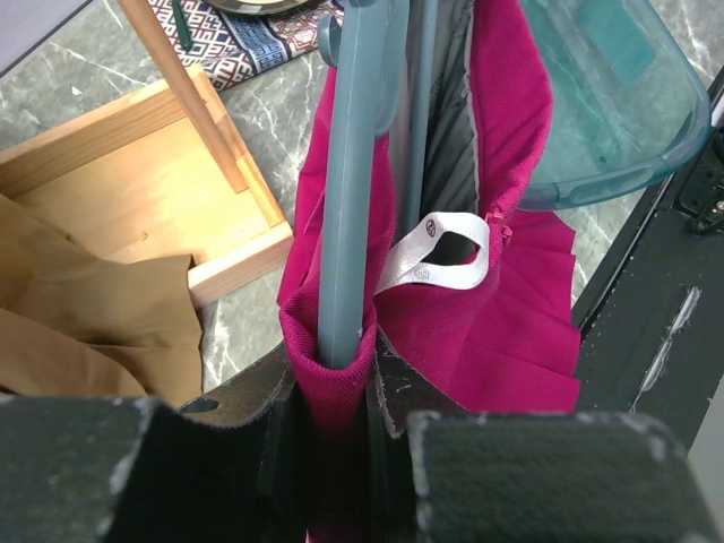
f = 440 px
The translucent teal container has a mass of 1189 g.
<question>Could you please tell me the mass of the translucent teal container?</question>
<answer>The translucent teal container has a mass of 1189 g.</answer>
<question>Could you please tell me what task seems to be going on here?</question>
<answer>Handling a garment on a hanger.</answer>
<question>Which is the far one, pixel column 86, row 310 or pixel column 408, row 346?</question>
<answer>Pixel column 86, row 310</answer>
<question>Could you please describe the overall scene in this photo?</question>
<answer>A dark gripper is pinching a bright magenta piece of fabric, with a grey-blue plastic piece running alongside it. Around it, on a grey marbled surface, are a light wooden tray with brown cloth draped over it, a translucent teal container and a patterned cloth.</answer>
